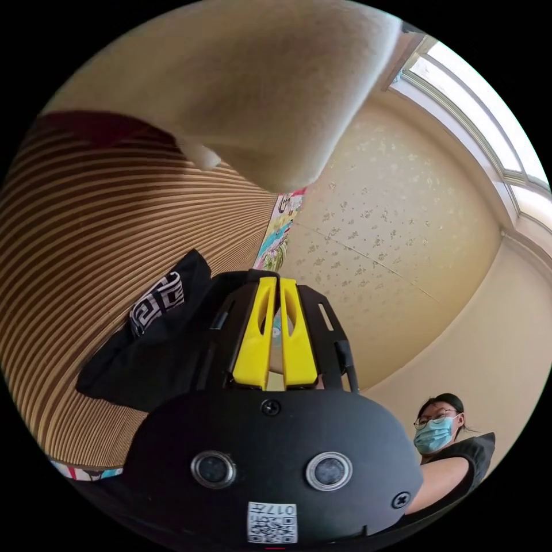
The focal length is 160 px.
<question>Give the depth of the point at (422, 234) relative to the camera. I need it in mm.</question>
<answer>1171 mm</answer>
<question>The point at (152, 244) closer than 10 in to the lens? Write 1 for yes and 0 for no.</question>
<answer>1</answer>
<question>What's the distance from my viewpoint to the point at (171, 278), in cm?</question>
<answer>22.6 cm</answer>
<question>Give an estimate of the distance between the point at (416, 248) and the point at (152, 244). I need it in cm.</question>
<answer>188.7 cm</answer>
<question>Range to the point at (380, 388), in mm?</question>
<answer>2200 mm</answer>
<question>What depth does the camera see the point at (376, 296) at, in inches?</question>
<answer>61.1 in</answer>
